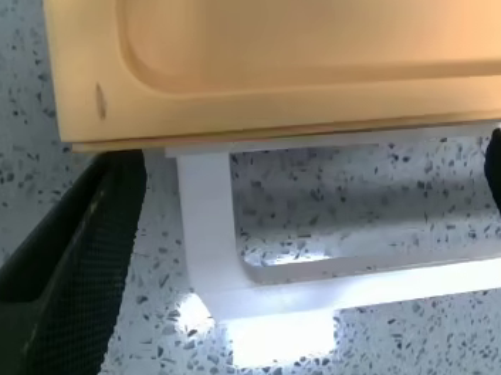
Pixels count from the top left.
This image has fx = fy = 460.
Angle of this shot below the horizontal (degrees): 79°
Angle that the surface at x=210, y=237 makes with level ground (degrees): 0°
